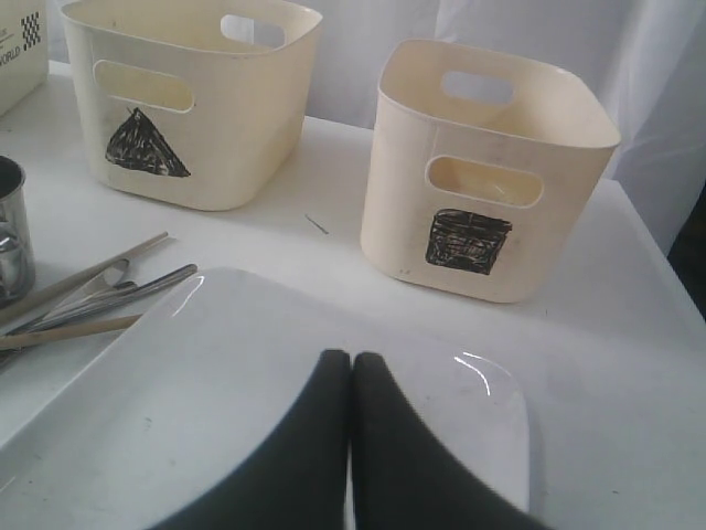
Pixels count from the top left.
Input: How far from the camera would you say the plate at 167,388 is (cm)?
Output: 33.7 centimetres
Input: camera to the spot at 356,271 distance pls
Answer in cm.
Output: 47.1 centimetres
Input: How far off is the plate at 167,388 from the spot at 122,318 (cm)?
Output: 6.8 centimetres
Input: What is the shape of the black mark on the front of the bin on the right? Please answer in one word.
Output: Square
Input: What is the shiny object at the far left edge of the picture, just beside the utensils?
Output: A metal cup
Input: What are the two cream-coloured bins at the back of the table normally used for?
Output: Storing or sorting items
